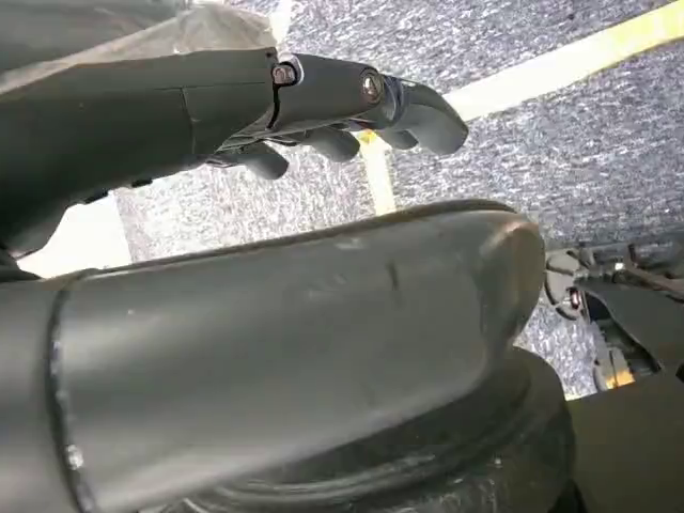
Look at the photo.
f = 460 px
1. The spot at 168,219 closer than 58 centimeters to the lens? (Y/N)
N
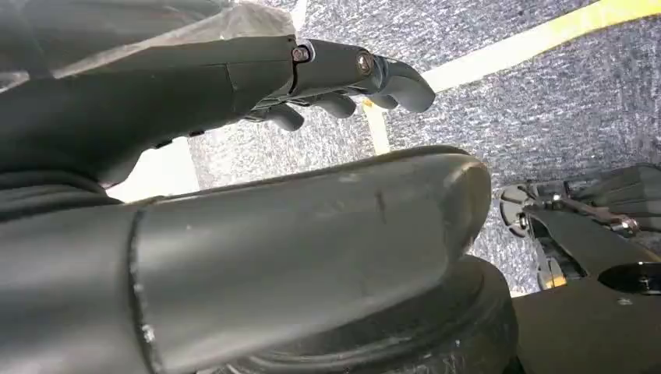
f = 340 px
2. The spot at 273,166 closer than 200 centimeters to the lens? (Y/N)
Y
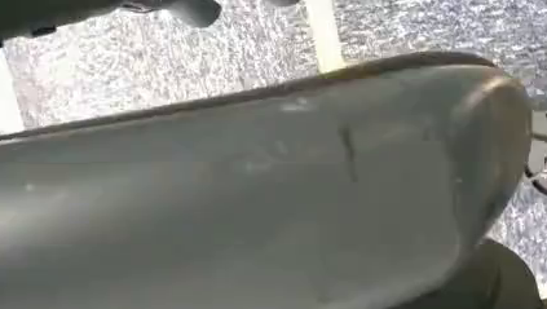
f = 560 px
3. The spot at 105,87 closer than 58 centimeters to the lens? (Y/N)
N
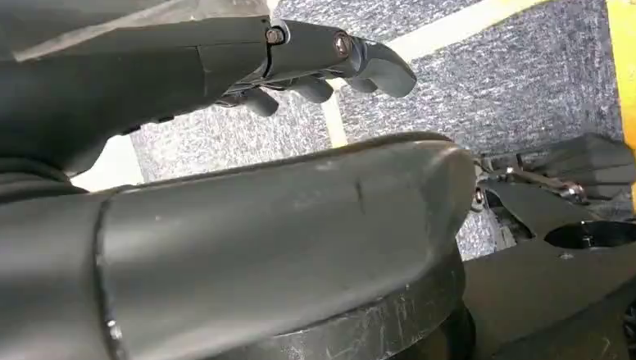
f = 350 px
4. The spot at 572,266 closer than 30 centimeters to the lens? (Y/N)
Y
